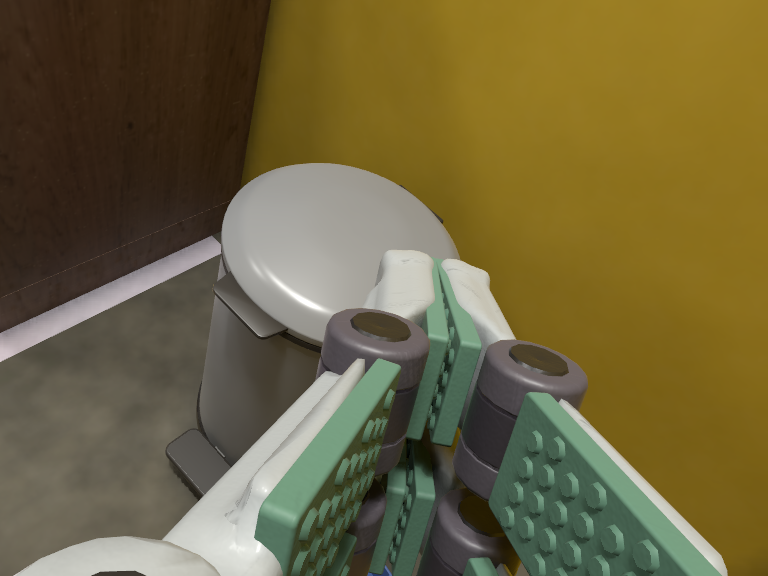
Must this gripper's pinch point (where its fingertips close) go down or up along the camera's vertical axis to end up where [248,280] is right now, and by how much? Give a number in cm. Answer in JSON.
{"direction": "up", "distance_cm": 2.8}

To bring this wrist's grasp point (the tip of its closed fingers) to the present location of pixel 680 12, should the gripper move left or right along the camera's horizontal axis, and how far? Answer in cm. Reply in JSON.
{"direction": "right", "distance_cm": 23.3}

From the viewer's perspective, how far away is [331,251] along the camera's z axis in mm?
528

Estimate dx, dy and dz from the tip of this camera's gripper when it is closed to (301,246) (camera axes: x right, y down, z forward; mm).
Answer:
(-82, -59, 398)

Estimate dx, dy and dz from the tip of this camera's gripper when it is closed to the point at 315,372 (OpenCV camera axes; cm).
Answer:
(-7.1, 5.8, 41.3)

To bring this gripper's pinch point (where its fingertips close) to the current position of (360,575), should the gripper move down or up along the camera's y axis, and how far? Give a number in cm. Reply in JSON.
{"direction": "down", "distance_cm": 2.6}

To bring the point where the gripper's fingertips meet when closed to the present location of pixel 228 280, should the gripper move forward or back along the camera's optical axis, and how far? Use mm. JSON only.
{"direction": "forward", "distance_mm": 384}

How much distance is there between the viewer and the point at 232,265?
1.703ft

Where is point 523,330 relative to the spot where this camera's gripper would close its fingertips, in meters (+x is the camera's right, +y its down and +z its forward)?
(0.167, 0.032, 0.590)

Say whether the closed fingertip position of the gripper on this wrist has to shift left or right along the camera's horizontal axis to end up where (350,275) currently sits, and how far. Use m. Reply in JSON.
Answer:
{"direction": "left", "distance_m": 0.037}

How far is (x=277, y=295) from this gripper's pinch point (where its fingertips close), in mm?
387

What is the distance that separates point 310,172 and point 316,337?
196mm

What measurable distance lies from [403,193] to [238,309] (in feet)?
0.77

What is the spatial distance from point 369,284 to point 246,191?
163 mm

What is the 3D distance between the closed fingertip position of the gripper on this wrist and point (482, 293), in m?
0.03

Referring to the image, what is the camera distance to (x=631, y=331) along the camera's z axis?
621 mm

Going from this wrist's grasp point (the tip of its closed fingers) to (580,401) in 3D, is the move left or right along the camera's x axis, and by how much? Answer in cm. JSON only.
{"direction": "right", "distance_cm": 2.2}

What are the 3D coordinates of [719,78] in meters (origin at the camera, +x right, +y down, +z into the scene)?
(0.272, -0.170, 0.468)

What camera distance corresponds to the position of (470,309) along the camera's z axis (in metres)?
0.10

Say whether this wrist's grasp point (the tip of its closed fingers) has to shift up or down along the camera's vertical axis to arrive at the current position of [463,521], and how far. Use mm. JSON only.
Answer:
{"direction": "down", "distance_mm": 17}
